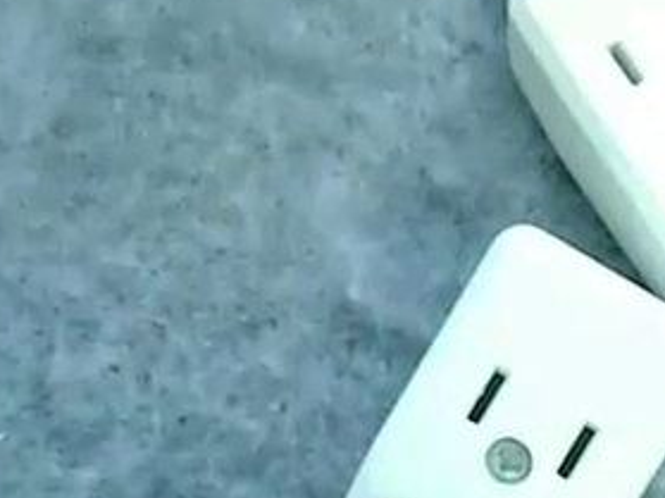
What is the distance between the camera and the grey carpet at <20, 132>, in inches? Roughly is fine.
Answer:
That's 6 in.
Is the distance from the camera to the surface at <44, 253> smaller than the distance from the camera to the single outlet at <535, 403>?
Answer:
Nope.
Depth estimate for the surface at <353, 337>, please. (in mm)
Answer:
The camera is 139 mm from the surface at <353, 337>.
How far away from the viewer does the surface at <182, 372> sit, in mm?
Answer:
Roughly 140 mm from the viewpoint.
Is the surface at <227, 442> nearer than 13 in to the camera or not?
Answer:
Yep.
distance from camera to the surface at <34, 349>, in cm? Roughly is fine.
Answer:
14 cm.
